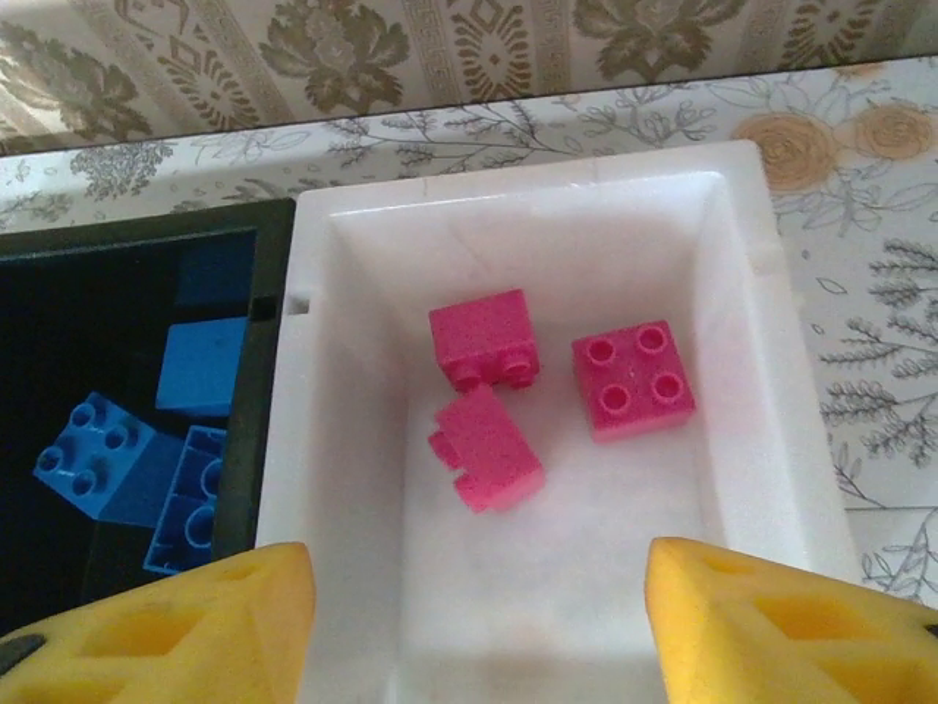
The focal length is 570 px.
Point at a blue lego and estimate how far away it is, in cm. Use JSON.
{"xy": [109, 462], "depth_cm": 18.1}
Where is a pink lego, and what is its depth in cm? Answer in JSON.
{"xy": [630, 370], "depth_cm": 18.0}
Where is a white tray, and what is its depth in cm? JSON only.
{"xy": [450, 605], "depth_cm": 18.3}
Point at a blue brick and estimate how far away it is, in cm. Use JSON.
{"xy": [202, 351], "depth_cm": 19.8}
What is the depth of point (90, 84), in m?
0.280
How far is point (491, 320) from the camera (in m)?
0.183
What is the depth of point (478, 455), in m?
0.169
